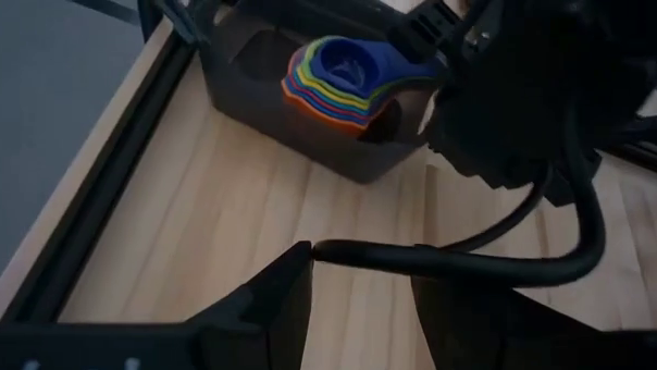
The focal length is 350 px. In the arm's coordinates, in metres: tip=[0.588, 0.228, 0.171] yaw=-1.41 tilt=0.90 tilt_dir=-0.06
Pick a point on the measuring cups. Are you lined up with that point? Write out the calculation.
Measuring cups: pixel (338, 79)
Going straight down, the gripper lands at: (285, 341)
Error right in the image ≈ 0.014 m
Error up in the image ≈ 0.172 m
Image right, in the arm's axes = (cos(yaw), sin(yaw)) = (cos(-1.41), sin(-1.41)) = (0.160, -0.987)
Image up, in the arm's axes = (-sin(yaw), cos(yaw)) = (0.987, 0.160)
Move = error right · image right + error up · image up = 0.014 · (0.160, -0.987) + 0.172 · (0.987, 0.160) = (0.172, 0.014) m
Target = tip + move = (0.588, 0.228) + (0.172, 0.014) = (0.760, 0.242) m
Length of the move = √(0.172² + 0.014²) = 0.173 m
Lined up (within 0.02 m)? 0.173 ≥ 0.02, so no
